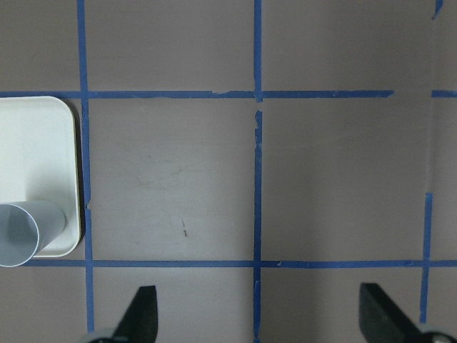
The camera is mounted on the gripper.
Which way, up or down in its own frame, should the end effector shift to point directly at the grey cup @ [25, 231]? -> down
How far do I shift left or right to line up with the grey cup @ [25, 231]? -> left by 29.9 centimeters
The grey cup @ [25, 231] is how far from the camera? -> approximately 45.8 centimeters
